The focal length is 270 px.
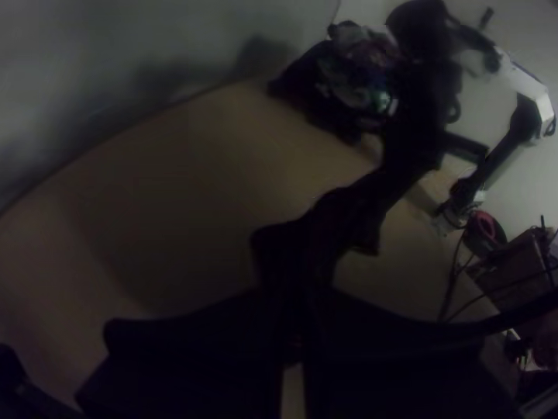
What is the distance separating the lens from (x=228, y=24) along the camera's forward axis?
627mm

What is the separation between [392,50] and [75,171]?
772 mm

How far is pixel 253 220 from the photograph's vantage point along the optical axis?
47.1 cm

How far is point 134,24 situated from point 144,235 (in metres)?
0.456

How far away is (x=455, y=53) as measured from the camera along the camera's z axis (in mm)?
192

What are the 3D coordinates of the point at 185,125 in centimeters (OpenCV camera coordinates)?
(-21.5, -19.3, 56.7)

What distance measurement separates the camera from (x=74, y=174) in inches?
16.67

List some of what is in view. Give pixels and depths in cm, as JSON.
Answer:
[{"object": "cloth", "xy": [354, 76], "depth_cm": 56.6}]

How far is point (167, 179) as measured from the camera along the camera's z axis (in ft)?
1.555

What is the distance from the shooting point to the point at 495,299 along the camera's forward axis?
73.2 cm

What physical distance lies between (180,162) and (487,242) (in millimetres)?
2186

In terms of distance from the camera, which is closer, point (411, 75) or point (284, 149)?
point (411, 75)

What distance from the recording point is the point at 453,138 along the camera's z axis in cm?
22.0

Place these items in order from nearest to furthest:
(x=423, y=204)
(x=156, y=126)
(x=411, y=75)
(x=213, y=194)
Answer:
(x=411, y=75), (x=213, y=194), (x=156, y=126), (x=423, y=204)

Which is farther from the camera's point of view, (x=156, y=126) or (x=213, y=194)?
(x=156, y=126)

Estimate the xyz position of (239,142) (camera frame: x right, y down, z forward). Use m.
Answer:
(-0.087, -0.148, 0.573)

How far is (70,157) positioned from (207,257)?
46.4 cm

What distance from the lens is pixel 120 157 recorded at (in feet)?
1.555
